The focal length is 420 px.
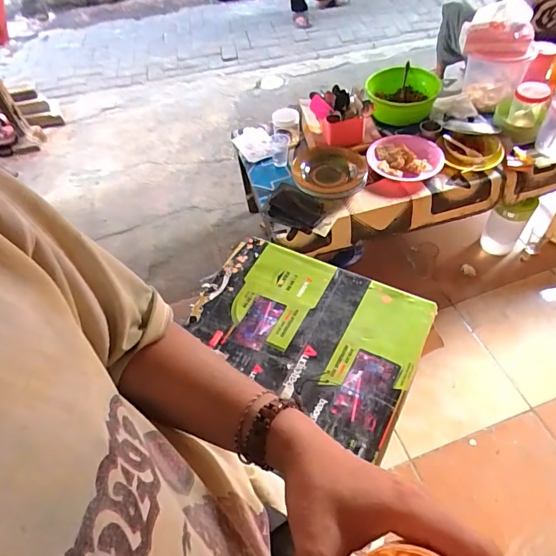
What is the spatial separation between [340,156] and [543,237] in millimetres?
853

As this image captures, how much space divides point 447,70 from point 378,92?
965mm

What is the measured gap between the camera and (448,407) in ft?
4.080

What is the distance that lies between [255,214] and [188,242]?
1.046 ft

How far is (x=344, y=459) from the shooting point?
264mm

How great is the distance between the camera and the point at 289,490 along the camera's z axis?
25.3 centimetres

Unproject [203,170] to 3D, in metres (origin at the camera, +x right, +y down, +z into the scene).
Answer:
(-0.371, -0.534, 2.069)

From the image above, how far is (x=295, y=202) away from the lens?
1.277 m

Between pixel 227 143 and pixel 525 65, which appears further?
pixel 227 143

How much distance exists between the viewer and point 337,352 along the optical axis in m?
0.893

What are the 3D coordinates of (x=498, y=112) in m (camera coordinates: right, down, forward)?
(0.739, -0.555, 1.397)

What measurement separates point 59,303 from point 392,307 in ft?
2.713

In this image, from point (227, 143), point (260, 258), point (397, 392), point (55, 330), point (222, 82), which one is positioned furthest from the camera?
point (222, 82)

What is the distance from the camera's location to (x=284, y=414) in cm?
28.8

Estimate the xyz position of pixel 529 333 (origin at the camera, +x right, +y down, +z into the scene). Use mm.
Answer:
(825, 181, 1367)

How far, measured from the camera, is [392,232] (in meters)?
1.290

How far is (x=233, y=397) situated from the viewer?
301 mm

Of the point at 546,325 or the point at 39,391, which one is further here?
the point at 546,325

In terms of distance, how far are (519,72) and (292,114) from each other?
30.51 inches

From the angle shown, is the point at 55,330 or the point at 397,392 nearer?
the point at 55,330

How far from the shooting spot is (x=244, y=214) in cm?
184.0

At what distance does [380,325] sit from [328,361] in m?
0.146

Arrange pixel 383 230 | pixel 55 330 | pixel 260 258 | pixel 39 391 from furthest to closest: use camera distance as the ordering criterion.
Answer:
1. pixel 383 230
2. pixel 260 258
3. pixel 55 330
4. pixel 39 391
